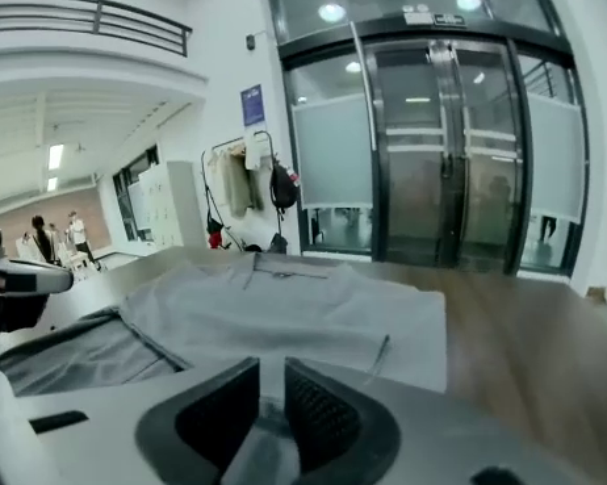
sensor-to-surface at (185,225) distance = 2.57 meters
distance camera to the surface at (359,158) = 2.11 meters
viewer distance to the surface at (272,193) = 1.90 meters
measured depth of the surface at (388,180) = 2.04 meters
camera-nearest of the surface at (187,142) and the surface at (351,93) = The surface at (351,93)
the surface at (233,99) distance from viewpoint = 2.05 meters
